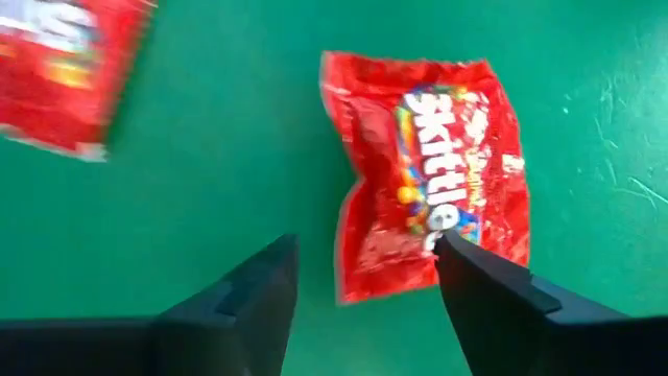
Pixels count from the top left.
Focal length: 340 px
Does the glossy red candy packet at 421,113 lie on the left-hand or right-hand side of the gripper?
right
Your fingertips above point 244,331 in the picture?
yes
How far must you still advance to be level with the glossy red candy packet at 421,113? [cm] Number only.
1.8
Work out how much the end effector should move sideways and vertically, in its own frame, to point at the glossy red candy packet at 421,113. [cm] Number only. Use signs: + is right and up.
(1.7, 3.9)
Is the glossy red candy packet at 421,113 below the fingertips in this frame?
no
